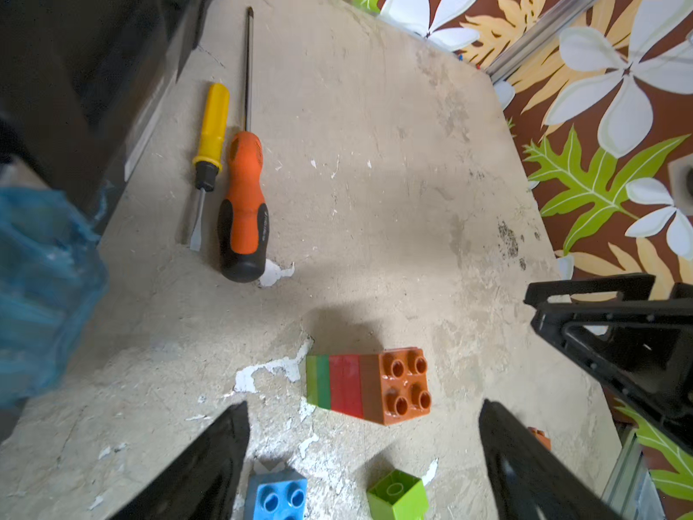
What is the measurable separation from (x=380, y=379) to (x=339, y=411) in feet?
0.153

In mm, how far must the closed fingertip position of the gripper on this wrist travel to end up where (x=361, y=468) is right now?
168

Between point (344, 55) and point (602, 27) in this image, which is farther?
point (602, 27)

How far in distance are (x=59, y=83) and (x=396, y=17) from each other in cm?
54.1

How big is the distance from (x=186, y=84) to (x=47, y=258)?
8.28 inches

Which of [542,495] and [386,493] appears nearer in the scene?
[542,495]

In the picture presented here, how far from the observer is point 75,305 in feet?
0.332

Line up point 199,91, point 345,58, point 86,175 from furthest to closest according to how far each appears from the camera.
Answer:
point 345,58 > point 199,91 > point 86,175

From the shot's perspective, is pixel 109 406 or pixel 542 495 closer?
pixel 542 495

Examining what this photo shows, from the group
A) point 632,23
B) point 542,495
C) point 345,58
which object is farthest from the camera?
point 632,23

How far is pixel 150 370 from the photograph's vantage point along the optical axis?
0.591 ft

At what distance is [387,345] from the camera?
271 millimetres

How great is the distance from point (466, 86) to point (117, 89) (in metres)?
0.571

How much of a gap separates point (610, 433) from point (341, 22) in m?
0.724

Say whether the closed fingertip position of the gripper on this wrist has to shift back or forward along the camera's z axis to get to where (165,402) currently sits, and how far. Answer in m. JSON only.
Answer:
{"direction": "forward", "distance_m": 0.084}

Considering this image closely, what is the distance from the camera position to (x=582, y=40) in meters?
0.515

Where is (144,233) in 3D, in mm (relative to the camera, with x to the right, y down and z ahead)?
(-127, -16, 196)

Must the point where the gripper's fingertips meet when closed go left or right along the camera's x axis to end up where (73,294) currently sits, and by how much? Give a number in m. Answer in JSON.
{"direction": "left", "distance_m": 0.091}

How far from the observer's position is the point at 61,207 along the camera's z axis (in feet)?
0.254

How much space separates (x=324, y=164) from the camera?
289 mm

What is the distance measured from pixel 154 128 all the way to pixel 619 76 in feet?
2.323

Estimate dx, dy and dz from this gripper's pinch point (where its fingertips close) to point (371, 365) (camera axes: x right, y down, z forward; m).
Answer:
(0.006, 0.003, 0.057)

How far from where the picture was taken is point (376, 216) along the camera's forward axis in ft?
1.010

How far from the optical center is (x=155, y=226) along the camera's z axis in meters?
0.200

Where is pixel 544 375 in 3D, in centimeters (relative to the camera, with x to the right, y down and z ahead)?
(28.6, 15.6, 40.1)

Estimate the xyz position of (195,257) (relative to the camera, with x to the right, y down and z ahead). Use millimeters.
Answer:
(-101, -2, 208)

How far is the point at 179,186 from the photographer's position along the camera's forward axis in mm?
214
